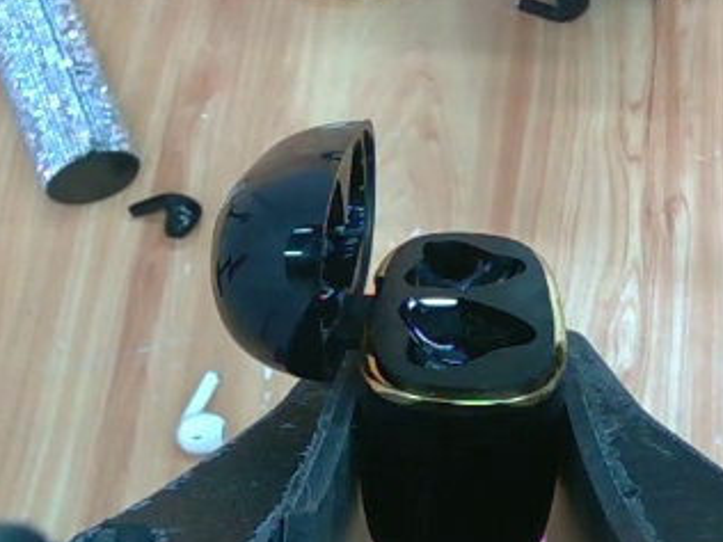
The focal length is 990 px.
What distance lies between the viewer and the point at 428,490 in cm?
11.2

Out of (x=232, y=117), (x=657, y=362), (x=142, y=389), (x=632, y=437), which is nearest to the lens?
(x=632, y=437)

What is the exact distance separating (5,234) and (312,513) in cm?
37.1

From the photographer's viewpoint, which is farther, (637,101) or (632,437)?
(637,101)

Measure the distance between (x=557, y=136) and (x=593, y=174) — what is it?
2.3 centimetres

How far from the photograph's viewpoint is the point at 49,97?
40.0 cm

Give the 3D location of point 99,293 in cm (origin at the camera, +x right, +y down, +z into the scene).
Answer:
(-10.4, 0.9, 41.1)

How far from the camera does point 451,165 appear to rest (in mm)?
409

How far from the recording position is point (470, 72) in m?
0.423

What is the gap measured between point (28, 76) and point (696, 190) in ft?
0.891

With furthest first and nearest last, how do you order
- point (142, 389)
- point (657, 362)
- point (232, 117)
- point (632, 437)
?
point (232, 117)
point (142, 389)
point (657, 362)
point (632, 437)

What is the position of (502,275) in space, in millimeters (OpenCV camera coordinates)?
(18, 1, 126)

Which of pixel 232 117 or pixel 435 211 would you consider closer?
pixel 435 211

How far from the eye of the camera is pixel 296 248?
0.354 ft

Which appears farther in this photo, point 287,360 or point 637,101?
point 637,101

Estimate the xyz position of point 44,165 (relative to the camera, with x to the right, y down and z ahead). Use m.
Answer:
(-0.121, -0.041, 0.396)

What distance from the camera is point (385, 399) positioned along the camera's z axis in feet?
0.348

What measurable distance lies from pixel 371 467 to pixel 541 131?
316mm

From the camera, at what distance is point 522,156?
1.335ft

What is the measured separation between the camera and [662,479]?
0.297 feet

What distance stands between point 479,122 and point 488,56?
3.2 cm

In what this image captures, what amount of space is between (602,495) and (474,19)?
0.368 metres

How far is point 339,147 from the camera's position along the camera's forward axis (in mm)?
121
